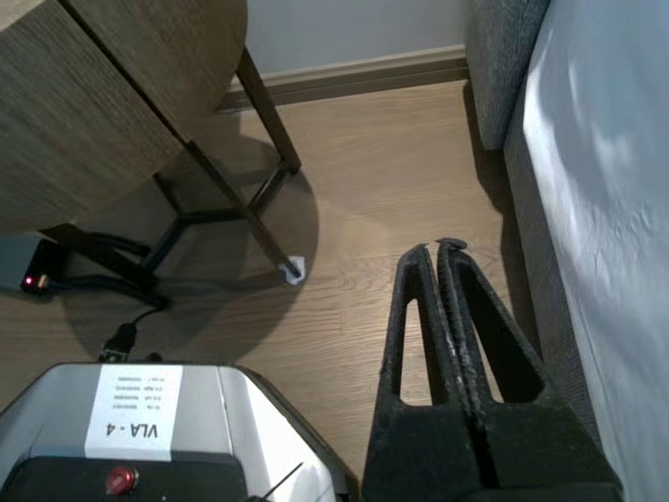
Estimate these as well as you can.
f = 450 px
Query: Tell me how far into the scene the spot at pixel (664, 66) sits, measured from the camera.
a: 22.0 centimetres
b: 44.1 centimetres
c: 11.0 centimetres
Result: a: 22.0 centimetres
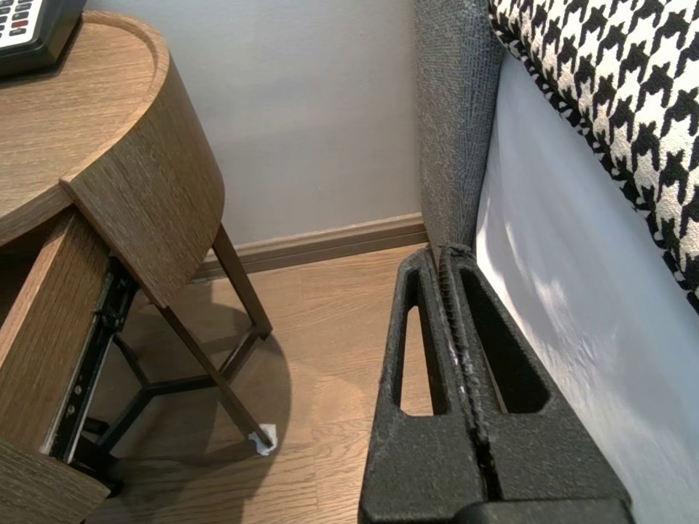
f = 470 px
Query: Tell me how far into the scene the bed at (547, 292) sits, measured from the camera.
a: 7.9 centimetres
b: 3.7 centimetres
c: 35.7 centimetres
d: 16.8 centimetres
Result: c: 35.7 centimetres
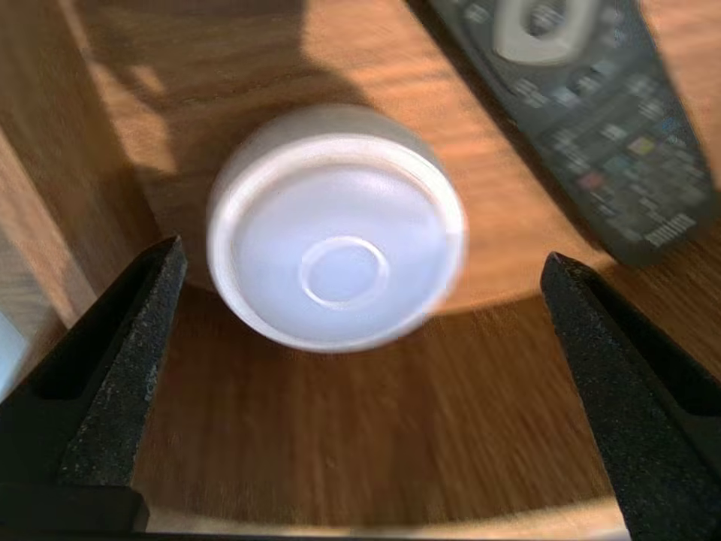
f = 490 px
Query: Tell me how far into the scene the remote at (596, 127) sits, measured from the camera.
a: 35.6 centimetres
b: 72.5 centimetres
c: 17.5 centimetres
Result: c: 17.5 centimetres
